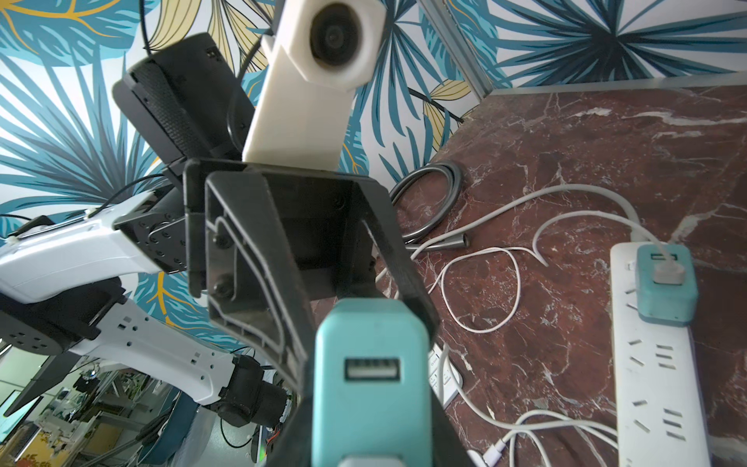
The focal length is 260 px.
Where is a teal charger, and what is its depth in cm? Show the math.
Location: (372, 390)
Endpoints: (314, 382), (428, 382)
Span in pixels = 428 - 314 = 114 px
Real span ≈ 2.5 cm
Depth = focal length · real span / span in pixels = 260 · 2.5 / 114 = 5.7 cm
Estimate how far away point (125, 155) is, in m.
0.55
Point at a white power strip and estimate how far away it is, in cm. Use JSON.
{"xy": [660, 407], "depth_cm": 18.0}
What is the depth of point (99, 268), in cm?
24.4
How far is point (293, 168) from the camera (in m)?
0.13
